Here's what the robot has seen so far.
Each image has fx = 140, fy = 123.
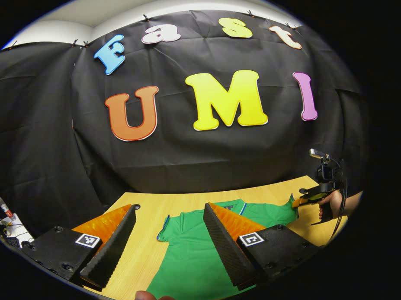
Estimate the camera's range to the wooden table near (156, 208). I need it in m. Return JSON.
{"result_m": 0.523}
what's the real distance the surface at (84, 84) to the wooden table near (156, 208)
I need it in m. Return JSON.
{"result_m": 0.900}
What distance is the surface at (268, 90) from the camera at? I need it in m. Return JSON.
{"result_m": 0.532}
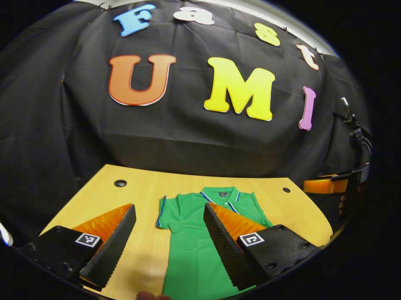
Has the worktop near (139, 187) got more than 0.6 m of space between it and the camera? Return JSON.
{"result": false}
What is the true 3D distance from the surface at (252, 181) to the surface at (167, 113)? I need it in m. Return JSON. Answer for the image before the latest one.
{"result_m": 0.547}
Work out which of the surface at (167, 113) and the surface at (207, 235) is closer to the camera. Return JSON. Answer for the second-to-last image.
{"result": "surface at (207, 235)"}
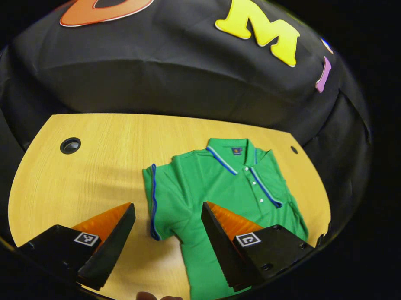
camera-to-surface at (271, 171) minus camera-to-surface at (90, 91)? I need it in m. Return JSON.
{"result_m": 0.109}
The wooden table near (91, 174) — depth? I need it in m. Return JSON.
{"result_m": 0.184}
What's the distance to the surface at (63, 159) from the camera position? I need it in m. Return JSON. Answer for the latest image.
{"result_m": 0.170}
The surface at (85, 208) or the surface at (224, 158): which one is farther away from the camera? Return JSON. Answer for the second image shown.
{"result": "surface at (224, 158)"}
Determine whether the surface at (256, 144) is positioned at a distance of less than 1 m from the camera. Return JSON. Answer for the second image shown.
{"result": true}
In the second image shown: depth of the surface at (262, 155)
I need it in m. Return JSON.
{"result_m": 0.667}
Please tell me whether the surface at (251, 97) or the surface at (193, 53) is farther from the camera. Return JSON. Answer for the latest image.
{"result": "surface at (251, 97)"}
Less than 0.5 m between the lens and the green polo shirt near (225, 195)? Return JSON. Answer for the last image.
{"result": true}
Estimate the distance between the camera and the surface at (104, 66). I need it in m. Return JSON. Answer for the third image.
{"result_m": 0.210}
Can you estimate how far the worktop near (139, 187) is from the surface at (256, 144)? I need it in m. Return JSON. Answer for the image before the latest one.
{"result_m": 0.559}
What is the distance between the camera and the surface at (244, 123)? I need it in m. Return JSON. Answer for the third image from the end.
{"result_m": 0.570}
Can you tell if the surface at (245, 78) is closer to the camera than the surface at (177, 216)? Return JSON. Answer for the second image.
{"result": false}
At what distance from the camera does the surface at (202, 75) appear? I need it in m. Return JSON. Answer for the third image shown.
{"result_m": 0.317}
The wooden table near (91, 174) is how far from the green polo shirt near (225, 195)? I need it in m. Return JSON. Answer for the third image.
{"result_m": 0.256}
